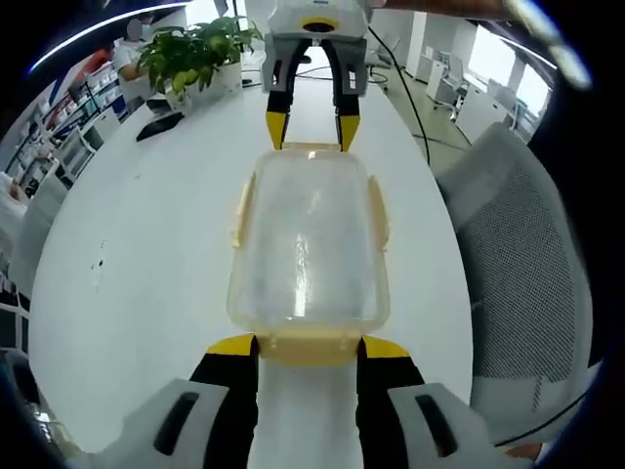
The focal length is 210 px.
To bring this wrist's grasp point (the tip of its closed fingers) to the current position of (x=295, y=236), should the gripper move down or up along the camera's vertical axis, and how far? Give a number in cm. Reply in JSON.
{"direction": "up", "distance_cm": 5.5}

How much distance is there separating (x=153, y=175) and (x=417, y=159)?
533mm

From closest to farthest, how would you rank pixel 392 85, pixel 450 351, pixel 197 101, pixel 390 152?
pixel 450 351 → pixel 390 152 → pixel 197 101 → pixel 392 85

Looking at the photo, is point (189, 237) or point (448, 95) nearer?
point (189, 237)

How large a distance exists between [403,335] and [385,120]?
452 mm

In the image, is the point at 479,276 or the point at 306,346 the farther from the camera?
the point at 479,276

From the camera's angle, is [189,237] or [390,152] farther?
[390,152]

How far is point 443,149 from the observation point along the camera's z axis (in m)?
1.665

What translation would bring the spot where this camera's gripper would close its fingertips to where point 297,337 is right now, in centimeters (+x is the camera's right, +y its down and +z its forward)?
(-0.4, 0.2, -1.9)

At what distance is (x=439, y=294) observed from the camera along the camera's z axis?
0.214 meters

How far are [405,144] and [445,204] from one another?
0.497ft

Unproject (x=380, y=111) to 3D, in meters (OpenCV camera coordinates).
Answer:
(0.184, -0.333, 0.429)

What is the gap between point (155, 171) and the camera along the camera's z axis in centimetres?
33.1

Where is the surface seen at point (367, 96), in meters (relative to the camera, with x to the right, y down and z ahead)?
(0.175, -0.431, 0.481)

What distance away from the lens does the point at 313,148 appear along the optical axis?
0.200 meters

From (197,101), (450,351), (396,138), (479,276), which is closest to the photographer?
(450,351)

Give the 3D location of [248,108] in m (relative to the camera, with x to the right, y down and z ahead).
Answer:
(-0.153, -0.340, 0.433)

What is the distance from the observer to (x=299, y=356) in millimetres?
108

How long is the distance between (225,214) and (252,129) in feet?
0.740

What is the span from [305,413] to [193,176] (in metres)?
0.385

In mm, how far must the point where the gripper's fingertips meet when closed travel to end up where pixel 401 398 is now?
82

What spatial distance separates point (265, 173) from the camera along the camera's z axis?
0.675ft

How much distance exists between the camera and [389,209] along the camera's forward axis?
0.899 ft

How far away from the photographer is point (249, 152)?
335 mm

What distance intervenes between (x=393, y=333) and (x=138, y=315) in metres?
0.323

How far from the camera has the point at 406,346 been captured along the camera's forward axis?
18.7 centimetres

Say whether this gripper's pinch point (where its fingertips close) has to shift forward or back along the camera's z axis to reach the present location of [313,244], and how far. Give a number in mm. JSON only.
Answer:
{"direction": "forward", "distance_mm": 53}
